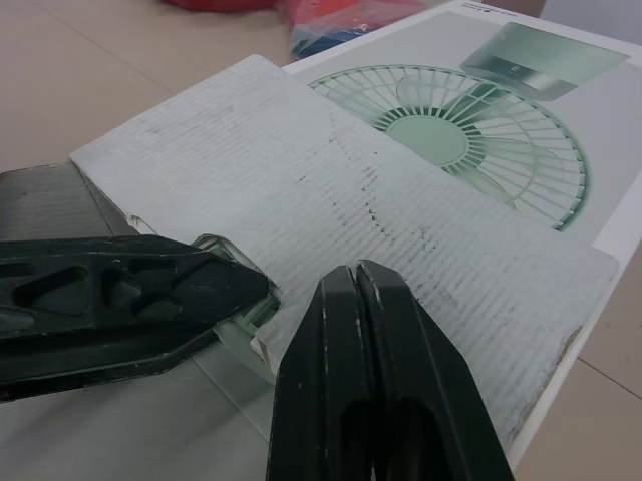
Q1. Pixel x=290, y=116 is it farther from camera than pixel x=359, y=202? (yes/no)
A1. Yes.

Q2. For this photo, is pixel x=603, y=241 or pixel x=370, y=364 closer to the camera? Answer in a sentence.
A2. Measured from the camera, the closer of pixel x=603, y=241 and pixel x=370, y=364 is pixel x=370, y=364.

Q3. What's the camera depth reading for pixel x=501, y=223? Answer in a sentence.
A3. The camera is separated from pixel x=501, y=223 by 11.5 centimetres.

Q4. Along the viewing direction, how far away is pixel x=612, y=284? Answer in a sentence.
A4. The distance from the camera to pixel x=612, y=284 comes out to 10.5 centimetres.

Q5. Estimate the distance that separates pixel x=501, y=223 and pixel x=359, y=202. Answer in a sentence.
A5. The distance separating pixel x=501, y=223 and pixel x=359, y=202 is roughly 4.2 centimetres.

